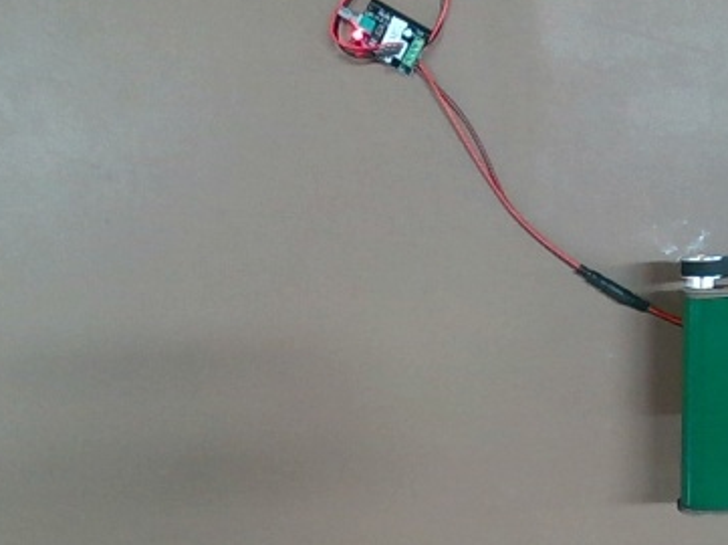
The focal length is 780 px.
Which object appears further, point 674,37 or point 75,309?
point 75,309

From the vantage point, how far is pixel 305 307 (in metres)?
0.604

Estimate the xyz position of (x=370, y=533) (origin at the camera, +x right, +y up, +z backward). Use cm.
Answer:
(0.5, -21.1, -61.7)

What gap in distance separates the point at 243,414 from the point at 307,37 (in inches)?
11.36

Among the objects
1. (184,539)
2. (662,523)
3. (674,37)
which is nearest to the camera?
(674,37)

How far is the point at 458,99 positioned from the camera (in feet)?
1.888

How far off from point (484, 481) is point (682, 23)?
14.56 inches

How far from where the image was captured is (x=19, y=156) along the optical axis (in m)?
0.618

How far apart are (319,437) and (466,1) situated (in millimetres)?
343

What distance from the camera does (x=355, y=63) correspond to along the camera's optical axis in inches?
22.88

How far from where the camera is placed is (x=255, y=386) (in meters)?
0.615

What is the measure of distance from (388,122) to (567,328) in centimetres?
20.4

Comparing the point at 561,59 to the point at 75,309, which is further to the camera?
the point at 75,309

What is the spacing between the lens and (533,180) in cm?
57.5

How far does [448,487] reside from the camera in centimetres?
60.6

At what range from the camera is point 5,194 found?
0.622m

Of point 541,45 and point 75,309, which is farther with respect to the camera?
point 75,309

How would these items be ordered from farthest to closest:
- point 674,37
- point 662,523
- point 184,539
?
point 184,539 → point 662,523 → point 674,37

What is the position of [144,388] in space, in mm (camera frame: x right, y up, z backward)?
(-172, -92, -626)

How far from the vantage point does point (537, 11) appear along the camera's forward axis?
0.562 meters

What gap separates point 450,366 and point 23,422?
1.134 feet

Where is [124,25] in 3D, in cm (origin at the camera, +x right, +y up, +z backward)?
(-17.3, 17.8, -59.8)

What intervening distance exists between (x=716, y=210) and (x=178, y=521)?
19.12 inches
